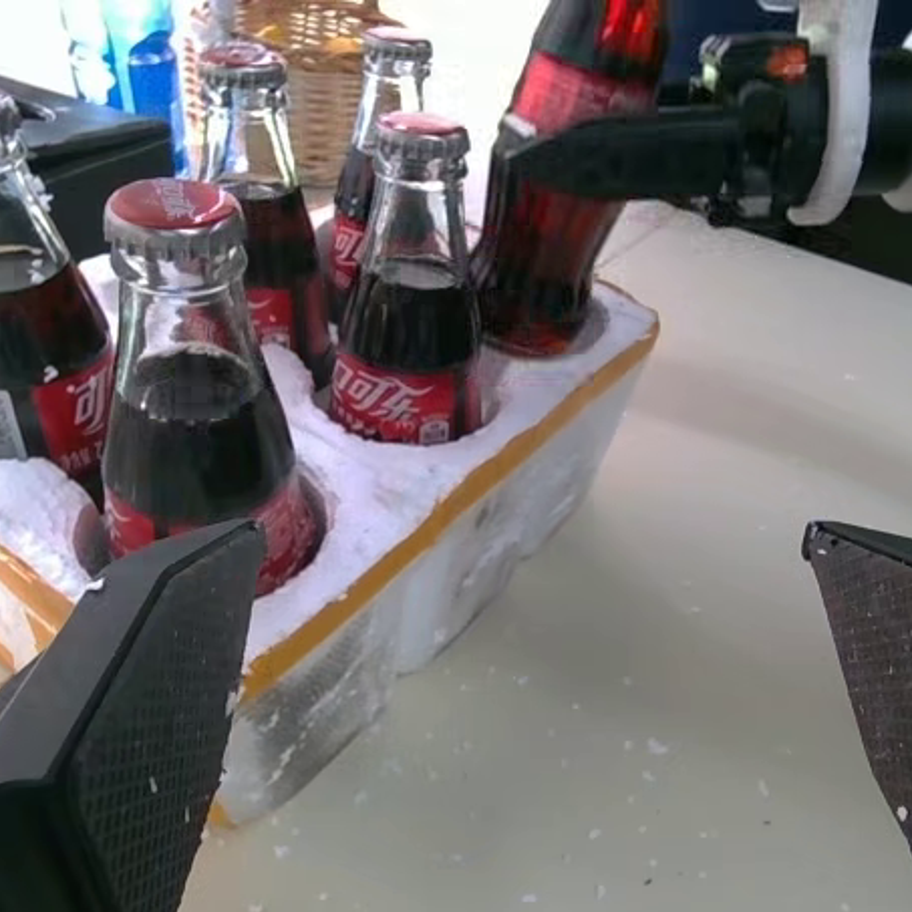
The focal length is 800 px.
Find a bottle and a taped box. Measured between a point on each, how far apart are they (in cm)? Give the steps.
Bottle: pixel (405, 387), depth ≈ 25.3 cm
Taped box: pixel (431, 528), depth ≈ 23.8 cm
Difference across the image ≈ 4.5 cm
Depth difference = 25.3 − 23.8 = 1.5 cm
Straight-line distance = √(difference across the image² + depth difference²) = √(4.5² + 1.5²) = 4.7 cm
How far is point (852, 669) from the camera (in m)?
0.093
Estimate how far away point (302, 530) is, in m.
0.218
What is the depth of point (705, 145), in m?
0.245
